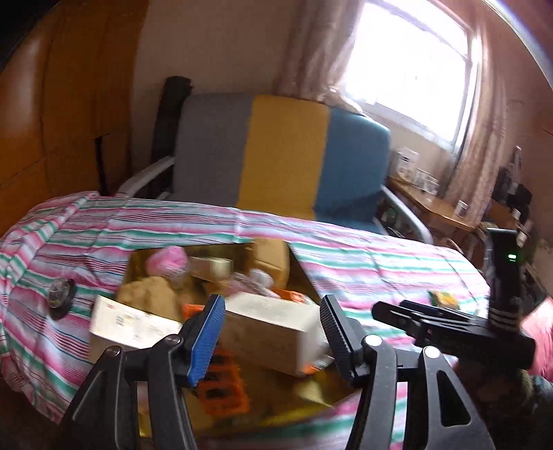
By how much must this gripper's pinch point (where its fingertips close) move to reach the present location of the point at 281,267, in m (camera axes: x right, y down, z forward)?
(0.011, -0.004, 0.126)

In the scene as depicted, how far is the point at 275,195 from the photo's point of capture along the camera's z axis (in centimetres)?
104.6

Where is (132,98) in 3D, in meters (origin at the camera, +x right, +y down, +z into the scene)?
(-0.839, -0.861, 0.849)

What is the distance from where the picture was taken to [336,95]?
816 mm

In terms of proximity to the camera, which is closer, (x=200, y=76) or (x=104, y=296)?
(x=104, y=296)

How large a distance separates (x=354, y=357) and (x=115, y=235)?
0.457 metres

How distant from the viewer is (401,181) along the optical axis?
3.433 feet

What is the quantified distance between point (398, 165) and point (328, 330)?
139.8cm

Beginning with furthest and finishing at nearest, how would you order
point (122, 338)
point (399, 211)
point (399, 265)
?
point (399, 211) → point (399, 265) → point (122, 338)

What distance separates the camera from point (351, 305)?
1.021 ft

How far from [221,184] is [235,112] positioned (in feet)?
1.196

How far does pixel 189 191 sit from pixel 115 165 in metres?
0.596

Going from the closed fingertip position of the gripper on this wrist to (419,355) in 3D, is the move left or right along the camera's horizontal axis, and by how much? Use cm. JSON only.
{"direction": "right", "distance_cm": 6.1}

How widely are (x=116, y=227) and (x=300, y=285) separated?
39.7 centimetres

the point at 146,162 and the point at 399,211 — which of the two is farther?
the point at 146,162

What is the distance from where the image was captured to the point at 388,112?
1003mm

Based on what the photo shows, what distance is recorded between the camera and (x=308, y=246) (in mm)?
421

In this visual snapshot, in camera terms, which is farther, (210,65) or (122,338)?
(210,65)

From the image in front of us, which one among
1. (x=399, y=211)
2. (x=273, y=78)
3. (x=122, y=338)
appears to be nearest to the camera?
(x=122, y=338)

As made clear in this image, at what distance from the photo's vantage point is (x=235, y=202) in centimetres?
105.0

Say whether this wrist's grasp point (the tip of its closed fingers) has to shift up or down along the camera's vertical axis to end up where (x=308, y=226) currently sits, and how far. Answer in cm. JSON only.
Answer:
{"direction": "up", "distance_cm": 6.9}

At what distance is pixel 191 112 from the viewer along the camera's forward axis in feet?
2.754

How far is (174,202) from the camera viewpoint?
0.475 m

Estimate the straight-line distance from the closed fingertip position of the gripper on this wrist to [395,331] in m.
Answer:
0.266

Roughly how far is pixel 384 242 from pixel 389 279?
139 millimetres

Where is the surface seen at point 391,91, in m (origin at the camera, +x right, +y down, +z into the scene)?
(0.742, -0.928, 0.915)

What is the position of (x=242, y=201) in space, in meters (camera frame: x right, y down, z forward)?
(-0.148, -0.202, 1.050)
